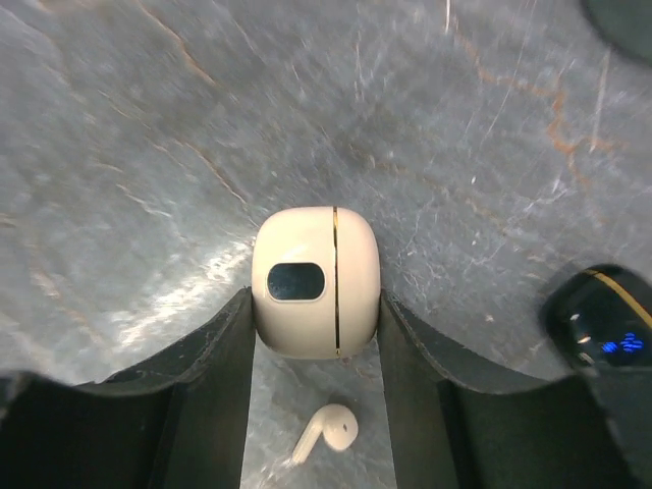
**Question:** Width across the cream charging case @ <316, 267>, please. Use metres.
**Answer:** Close to 0.043 metres.

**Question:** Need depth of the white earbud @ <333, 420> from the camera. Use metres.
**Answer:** 0.160 metres or so.

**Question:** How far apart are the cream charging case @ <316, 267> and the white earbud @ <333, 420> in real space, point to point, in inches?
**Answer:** roughly 2.8 inches

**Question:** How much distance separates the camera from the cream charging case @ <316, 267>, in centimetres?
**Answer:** 12.9 centimetres, roughly.

